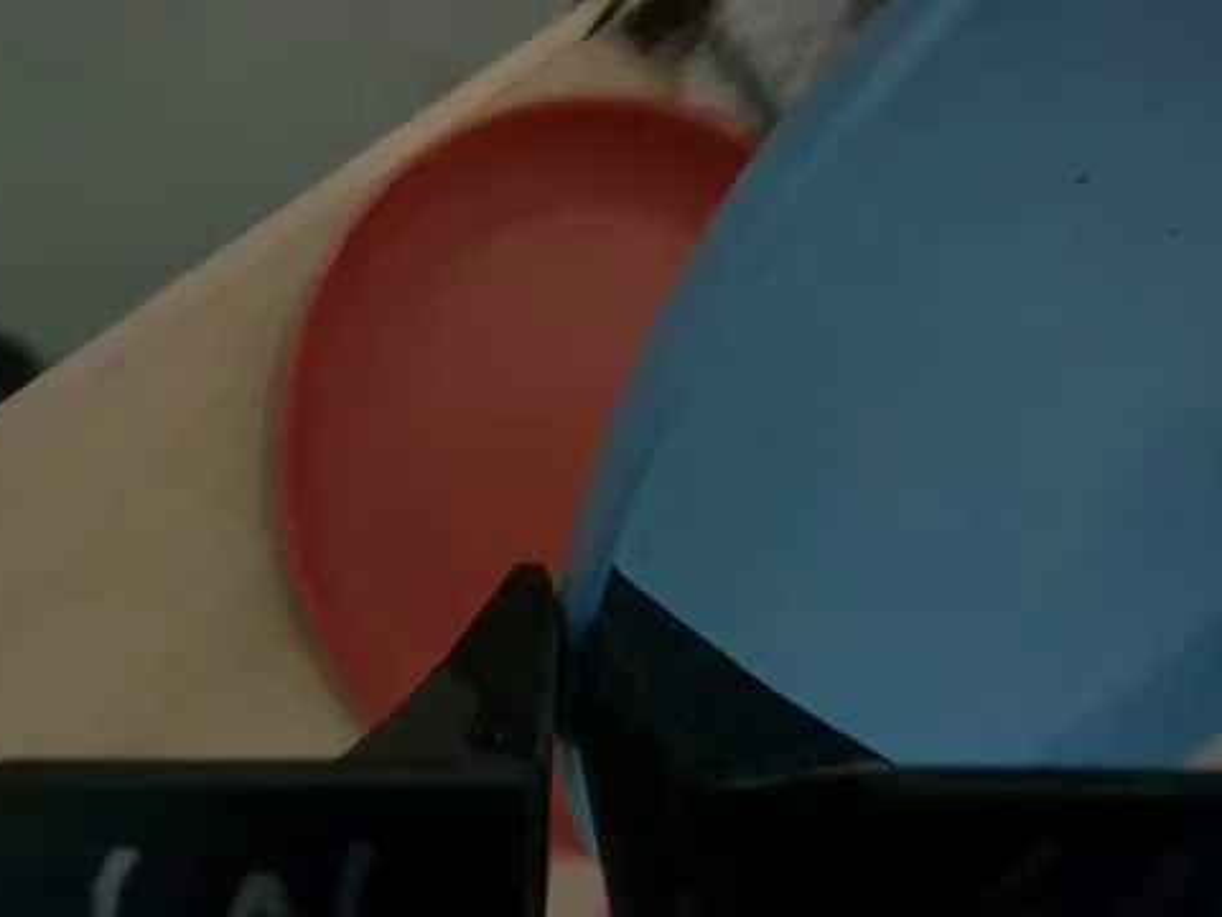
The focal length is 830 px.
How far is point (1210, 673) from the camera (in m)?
0.18
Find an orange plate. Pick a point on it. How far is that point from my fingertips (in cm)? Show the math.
Where the fingertips would meet: pixel (574, 610), depth: about 11.0 cm
Orange plate: pixel (439, 406), depth: about 22.8 cm
Forward = object depth - fingertip depth = 22.8 - 11.0 = 11.8 cm
Right of the fingertips: about -2.6 cm
Down from the fingertips: about -3.6 cm
Distance = sqrt(forward^2 + right^2 + down^2) = sqrt(11.8^2 + (-2.6)^2 + (-3.6)^2) = 12.6 cm
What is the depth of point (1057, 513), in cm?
15.2
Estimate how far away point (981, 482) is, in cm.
14.1
